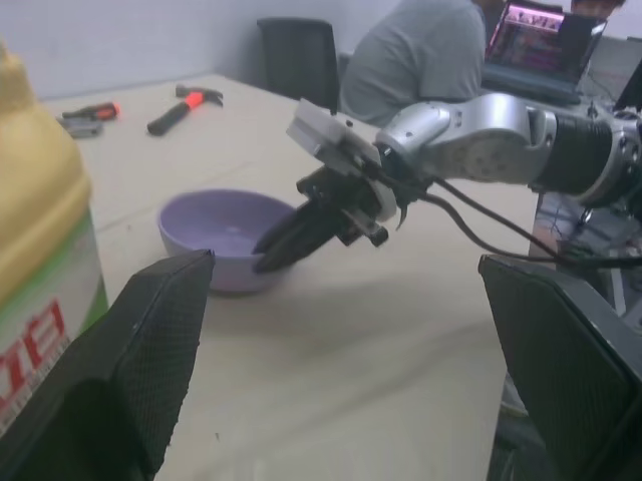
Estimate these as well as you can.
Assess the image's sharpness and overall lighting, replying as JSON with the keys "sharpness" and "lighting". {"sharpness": "somewhat soft and blurry", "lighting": "bright indoor light"}
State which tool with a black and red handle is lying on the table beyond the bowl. A hammer is lying on the table beyond the bowl.
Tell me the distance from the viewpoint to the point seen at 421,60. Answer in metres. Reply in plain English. Depth: 0.908 m.
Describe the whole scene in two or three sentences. A robot arm reaches over a pale table towards a purple bowl, with a hammer and another tool lying further back. A yellow container stands on the left, and dark gripper fingers frame the lower corners of the view. Behind the table are a dark chair, a person in a grey top and an open laptop.
